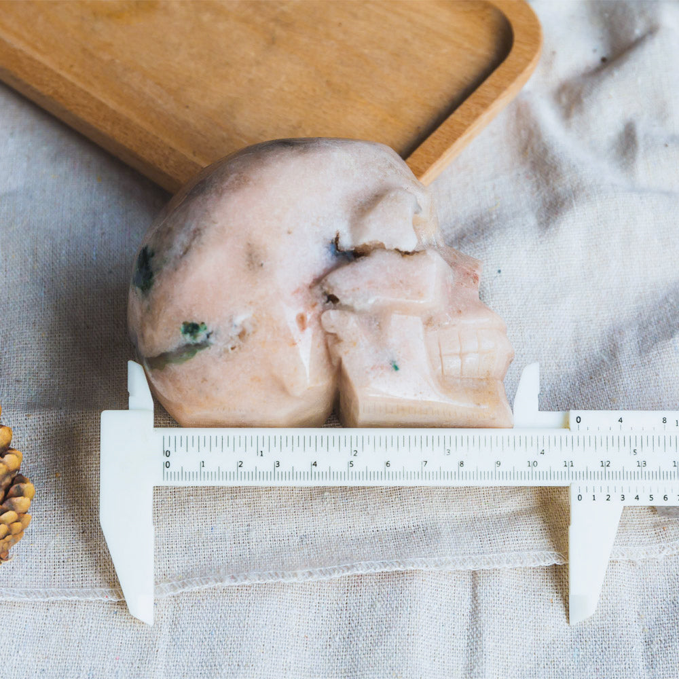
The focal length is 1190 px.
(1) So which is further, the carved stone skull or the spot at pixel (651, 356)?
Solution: the spot at pixel (651, 356)
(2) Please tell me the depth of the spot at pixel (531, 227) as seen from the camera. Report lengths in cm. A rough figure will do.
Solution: 42 cm
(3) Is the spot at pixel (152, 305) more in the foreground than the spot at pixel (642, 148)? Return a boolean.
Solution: true
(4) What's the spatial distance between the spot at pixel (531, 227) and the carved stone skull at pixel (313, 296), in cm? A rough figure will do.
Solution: 13 cm
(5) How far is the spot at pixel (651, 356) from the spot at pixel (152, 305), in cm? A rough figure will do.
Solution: 17 cm
